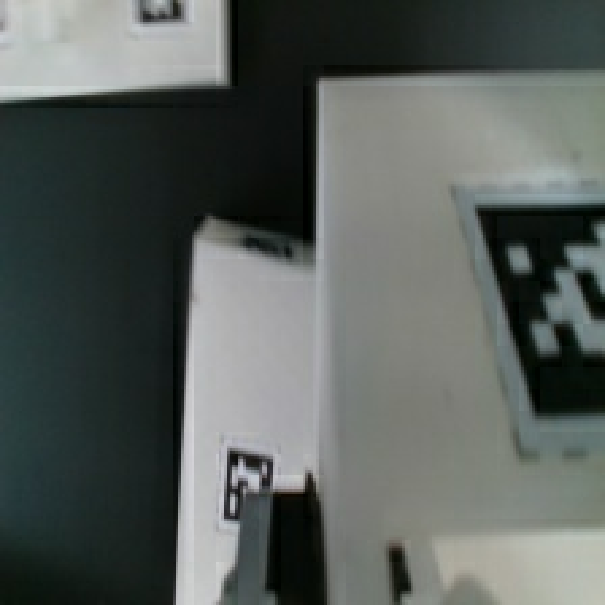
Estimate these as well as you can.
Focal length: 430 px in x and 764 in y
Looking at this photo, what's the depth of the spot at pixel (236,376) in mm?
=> 179
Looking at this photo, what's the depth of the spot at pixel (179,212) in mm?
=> 199
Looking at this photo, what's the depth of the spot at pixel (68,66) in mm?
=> 178
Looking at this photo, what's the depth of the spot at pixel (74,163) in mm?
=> 195
